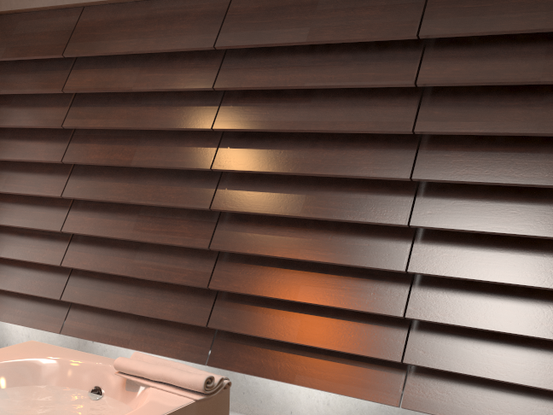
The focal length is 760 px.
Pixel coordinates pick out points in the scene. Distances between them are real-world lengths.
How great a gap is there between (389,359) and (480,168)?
0.87m

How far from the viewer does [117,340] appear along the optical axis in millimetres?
3934

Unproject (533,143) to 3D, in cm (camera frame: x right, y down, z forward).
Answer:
(98, -24, 293)

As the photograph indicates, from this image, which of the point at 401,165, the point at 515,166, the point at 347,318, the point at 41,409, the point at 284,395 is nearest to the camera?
the point at 41,409

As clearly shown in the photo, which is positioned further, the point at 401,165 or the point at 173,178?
the point at 173,178

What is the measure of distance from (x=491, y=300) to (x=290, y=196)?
0.97m

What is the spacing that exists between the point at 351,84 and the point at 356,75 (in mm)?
49

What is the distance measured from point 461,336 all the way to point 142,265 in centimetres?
164

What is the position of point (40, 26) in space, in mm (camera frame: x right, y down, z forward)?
(-1331, -1018, 4218)

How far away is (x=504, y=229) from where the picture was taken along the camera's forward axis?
2922 millimetres

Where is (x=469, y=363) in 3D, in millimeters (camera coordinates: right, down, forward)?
(764, 617, 3031)

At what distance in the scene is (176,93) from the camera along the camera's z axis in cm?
377

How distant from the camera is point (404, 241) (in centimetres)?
318

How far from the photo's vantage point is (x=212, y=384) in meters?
2.26

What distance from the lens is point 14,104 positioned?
4.31m

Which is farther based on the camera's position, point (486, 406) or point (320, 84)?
point (320, 84)

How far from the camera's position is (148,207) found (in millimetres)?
3883

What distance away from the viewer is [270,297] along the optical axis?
3453 millimetres

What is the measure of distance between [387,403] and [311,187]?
981 millimetres

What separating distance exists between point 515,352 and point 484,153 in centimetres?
78

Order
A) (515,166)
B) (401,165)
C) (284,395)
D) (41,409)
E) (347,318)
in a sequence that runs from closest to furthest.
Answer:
1. (41,409)
2. (515,166)
3. (401,165)
4. (347,318)
5. (284,395)

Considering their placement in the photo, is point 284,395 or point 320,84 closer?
point 320,84

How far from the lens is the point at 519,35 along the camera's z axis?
2957 mm
